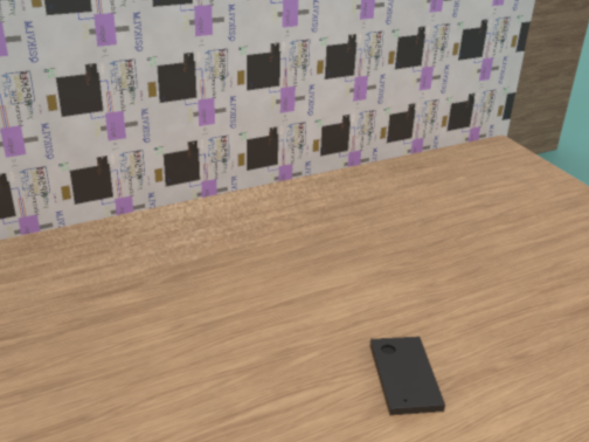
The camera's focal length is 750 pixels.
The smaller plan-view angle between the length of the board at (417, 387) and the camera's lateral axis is 84 deg.
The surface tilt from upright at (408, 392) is 90 deg.
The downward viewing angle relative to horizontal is 31 deg.
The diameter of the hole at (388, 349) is 2.1 cm.
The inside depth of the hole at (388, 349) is 0.5 cm.
